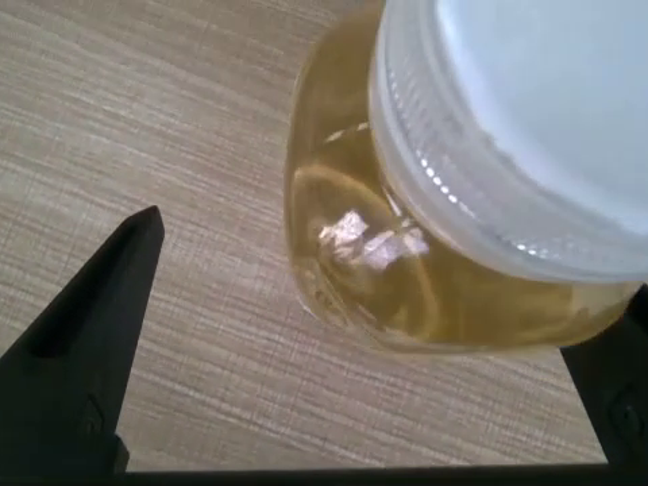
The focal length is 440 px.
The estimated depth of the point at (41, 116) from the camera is 18.4 centimetres.
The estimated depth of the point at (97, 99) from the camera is 18.8 centimetres.
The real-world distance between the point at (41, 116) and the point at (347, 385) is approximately 17.5 centimetres.
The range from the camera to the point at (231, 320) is 17.9 centimetres.
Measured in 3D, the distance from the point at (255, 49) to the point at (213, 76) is 2.3 centimetres.
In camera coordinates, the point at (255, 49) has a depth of 19.9 centimetres.
